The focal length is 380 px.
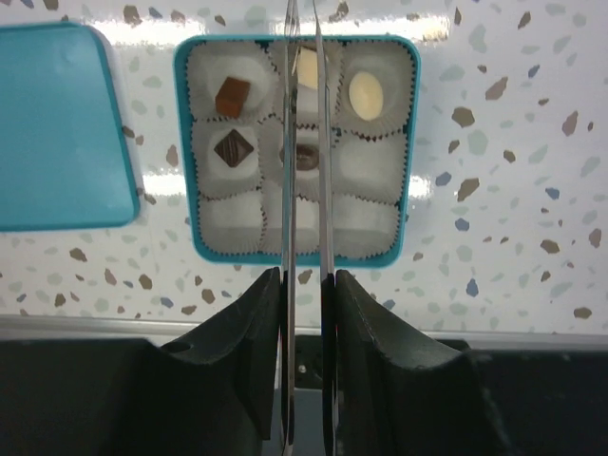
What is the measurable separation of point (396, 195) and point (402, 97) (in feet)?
0.273

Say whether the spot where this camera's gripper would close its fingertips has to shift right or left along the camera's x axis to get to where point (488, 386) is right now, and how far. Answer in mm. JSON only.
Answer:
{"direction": "right", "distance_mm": 16}

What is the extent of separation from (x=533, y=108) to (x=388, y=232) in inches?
6.54

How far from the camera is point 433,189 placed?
356 mm

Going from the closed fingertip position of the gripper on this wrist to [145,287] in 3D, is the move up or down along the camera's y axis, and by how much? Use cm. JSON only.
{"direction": "down", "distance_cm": 4.1}

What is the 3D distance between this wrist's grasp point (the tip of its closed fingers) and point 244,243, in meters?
0.224

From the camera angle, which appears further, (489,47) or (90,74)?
(90,74)

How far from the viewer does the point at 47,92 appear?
341 mm

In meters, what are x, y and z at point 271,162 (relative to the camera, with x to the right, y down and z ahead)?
(-0.036, -0.063, 0.335)

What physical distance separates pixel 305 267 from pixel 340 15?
0.234 m

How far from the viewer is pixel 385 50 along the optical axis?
0.301 meters

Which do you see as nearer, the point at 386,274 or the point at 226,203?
the point at 226,203

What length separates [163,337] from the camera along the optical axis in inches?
17.08

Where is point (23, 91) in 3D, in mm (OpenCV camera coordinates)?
(-267, -131, 342)

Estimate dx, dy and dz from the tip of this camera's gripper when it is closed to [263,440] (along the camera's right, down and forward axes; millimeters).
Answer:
(-11, 35, -55)

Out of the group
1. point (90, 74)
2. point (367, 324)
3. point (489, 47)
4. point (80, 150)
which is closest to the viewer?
point (367, 324)

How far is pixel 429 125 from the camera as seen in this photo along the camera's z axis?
13.17 inches

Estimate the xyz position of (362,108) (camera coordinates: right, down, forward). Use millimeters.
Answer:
(43, -106, 317)

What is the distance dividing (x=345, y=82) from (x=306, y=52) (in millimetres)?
40

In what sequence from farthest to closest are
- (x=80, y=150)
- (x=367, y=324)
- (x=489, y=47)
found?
(x=80, y=150), (x=489, y=47), (x=367, y=324)

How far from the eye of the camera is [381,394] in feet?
0.180

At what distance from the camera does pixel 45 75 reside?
0.335 metres

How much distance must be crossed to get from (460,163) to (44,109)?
0.392 metres

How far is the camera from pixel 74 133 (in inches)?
13.87

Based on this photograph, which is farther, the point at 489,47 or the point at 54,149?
the point at 54,149

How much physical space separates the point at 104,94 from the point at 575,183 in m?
0.443

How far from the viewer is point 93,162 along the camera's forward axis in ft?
1.187
